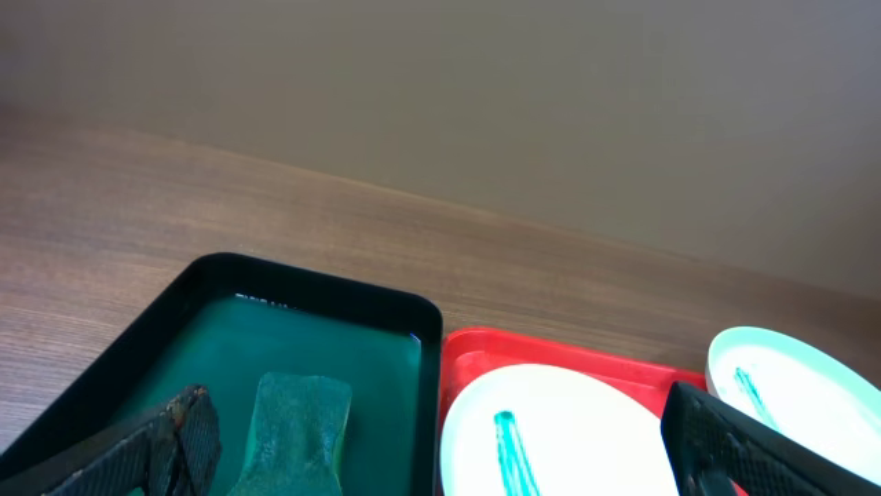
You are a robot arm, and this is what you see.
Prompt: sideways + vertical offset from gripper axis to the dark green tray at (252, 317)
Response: 14.2 centimeters to the left, then 12.1 centimeters down

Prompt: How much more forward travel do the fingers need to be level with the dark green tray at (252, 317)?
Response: ~20.7 centimeters

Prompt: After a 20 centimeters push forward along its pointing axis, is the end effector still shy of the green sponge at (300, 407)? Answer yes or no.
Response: no

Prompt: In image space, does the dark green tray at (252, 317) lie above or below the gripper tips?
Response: above

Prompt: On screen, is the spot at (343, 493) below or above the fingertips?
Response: below

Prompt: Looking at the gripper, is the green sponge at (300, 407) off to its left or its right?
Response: left

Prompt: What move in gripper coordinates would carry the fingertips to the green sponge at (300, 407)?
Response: 7.9 centimeters to the left, then 11.6 centimeters down, then 11.4 centimeters forward

